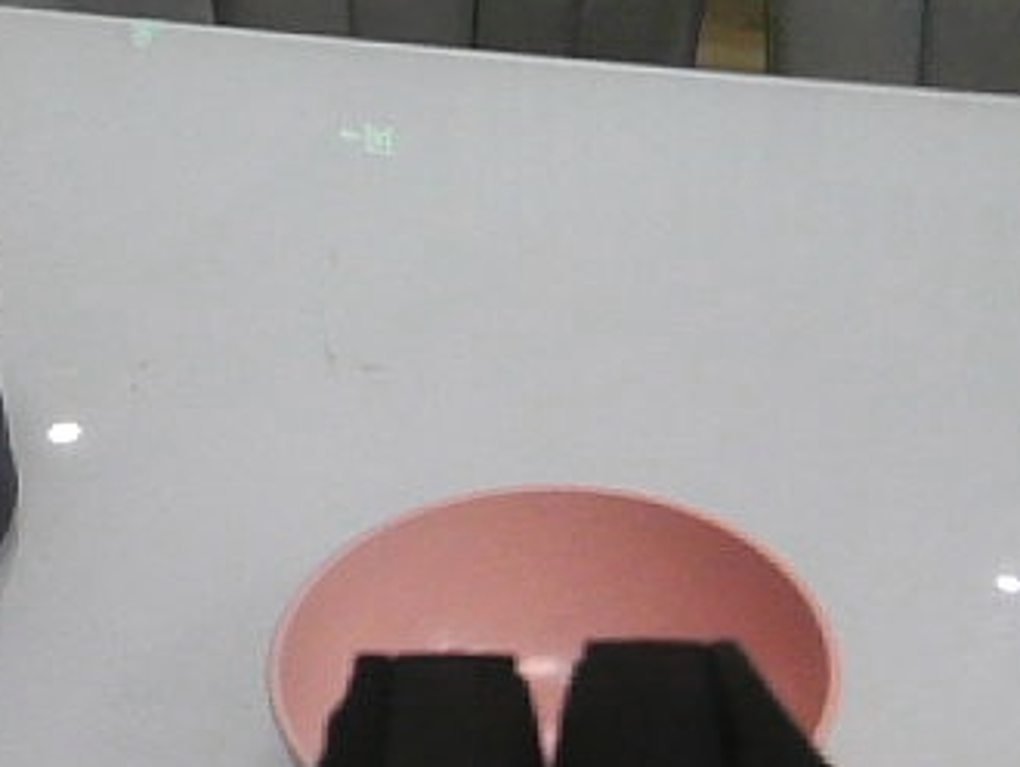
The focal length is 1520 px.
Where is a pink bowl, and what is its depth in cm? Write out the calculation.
Pixel: (517, 570)
Endpoints: (276, 635), (813, 605)
Size in the image = sqrt((813 - 276)^2 + (635 - 605)^2) = 538 px
Physical size: about 13.8 cm
Distance from the camera = focal length * physical size / size in the image = 1520 * 13.8 / 538 = 39.0 cm
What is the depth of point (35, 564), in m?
0.491
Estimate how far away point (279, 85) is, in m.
0.901
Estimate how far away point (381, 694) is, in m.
0.109
